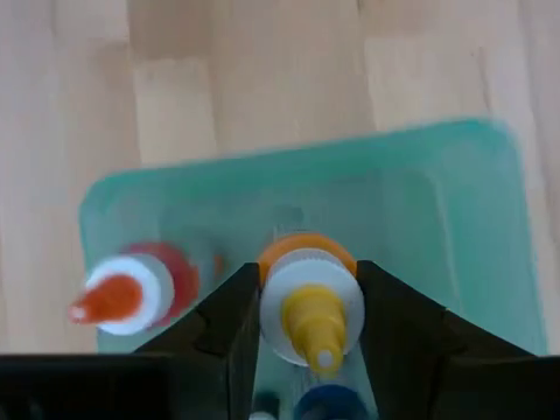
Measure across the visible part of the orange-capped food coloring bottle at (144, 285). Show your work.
Actual size ≈ 2.9 cm
Endpoints: (133, 245), (156, 325)
Apparent size = √((156 − 133)² + (325 − 245)²) = 83 px
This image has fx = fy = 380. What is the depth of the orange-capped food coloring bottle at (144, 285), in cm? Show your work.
Distance from the camera = focal length × actual size / apparent size = 380 × 2.9 / 83 = 13.3 cm
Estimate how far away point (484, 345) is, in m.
0.059
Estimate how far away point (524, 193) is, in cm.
21.3
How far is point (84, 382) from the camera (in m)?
0.034
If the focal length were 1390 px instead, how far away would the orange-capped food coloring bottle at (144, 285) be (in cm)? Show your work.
Distance from the camera = focal length × actual size / apparent size = 1390 × 2.9 / 83 = 48.6 cm
